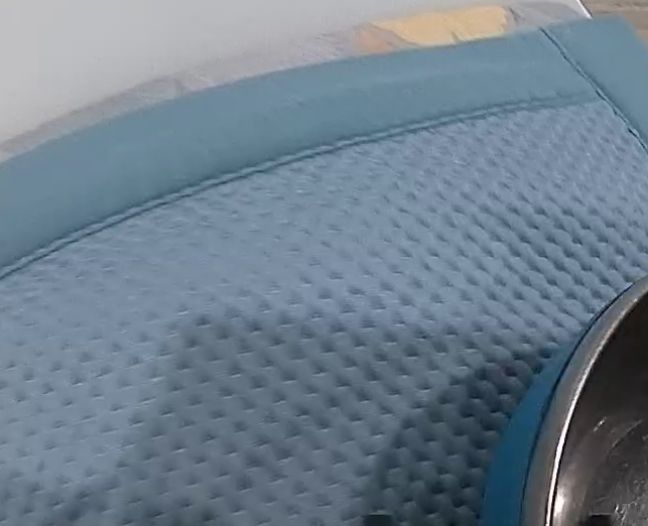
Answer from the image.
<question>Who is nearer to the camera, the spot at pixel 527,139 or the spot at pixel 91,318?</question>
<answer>the spot at pixel 91,318</answer>
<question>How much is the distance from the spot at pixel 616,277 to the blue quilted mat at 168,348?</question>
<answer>around 4.6 inches</answer>
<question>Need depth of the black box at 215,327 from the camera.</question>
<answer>can't see any black box</answer>
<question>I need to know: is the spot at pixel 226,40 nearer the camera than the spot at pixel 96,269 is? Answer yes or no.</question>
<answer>no</answer>
